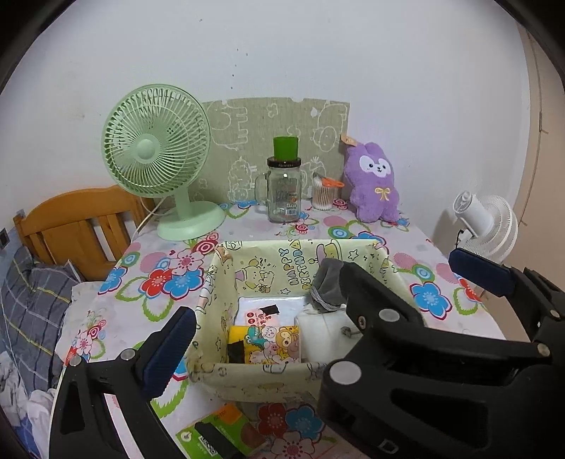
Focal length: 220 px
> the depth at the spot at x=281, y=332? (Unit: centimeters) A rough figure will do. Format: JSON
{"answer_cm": 21}
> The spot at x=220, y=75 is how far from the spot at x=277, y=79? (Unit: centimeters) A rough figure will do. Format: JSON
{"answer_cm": 14}
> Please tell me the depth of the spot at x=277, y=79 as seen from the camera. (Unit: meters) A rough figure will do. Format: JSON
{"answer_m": 0.42}
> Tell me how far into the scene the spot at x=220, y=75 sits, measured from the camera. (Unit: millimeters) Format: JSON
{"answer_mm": 396}
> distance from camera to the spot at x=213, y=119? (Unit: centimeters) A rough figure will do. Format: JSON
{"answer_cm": 46}
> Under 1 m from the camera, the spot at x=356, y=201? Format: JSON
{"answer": true}
